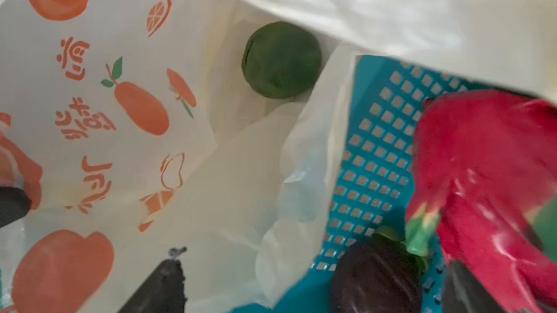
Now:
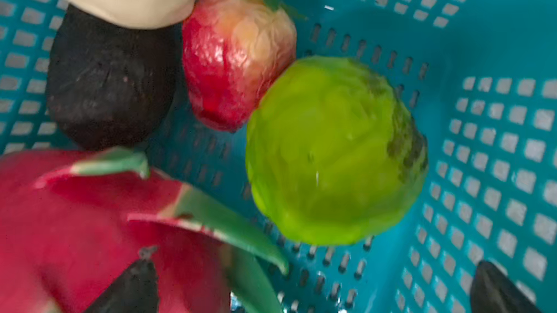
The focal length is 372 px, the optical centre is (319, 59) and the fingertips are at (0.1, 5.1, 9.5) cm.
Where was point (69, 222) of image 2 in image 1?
[553, 138]
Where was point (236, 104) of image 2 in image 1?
out of view
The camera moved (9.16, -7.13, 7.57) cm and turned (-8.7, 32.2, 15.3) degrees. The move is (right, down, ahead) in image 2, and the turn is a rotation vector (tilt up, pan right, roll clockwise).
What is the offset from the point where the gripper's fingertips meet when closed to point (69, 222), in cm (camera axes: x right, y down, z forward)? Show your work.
Match in image 1: (553, 138)
Lens distortion: small
Corrected for the turn = (553, 138) rotated by (8.7, -32.2, -15.3) degrees = (323, 44)
Shift in x = 323 - 69 = 254 px
Pixels from centre = 323 - 319 = 4 px
Depth = (focal length * move right - pixels from centre * move ahead) / shift = (372 * 9.16 - 4 * 7.57) / 254 = (3407.52 - 30.28) / 254 = 3377.24 / 254 = 13.3 cm
Right of the camera ~ -8.9 cm
Down from the camera ~ 5.4 cm
Offset = (right, down, depth) - fingertips = (-8.9, 5.4, 13.3) - (0.1, 5.1, 9.5) = (-9.0, 0.3, 3.8) cm
Would the fingertips close on that exact spot? no
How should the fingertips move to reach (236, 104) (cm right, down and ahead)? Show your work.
Match in image 1: out of view, so can't triangulate
Depth ~ 17.6 cm
Right of the camera = (x - centre x) * depth / focal length = (236 - 319) * 17.6 / 372 = -3.9 cm
Down from the camera = (y - centre y) * depth / focal length = (104 - 59) * 17.6 / 372 = 2.1 cm
Offset = (right, down, depth) - fingertips = (-3.9, 2.1, 17.6) - (0.1, 5.1, 9.5) = (-4.0, -3.0, 8.1) cm
Would the fingertips close on that exact spot? no
